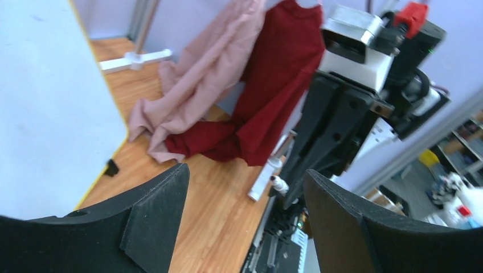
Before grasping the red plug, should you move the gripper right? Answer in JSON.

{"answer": true}

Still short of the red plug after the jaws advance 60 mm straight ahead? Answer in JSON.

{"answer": true}

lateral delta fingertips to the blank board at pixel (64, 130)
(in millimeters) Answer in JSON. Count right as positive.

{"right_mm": -267}

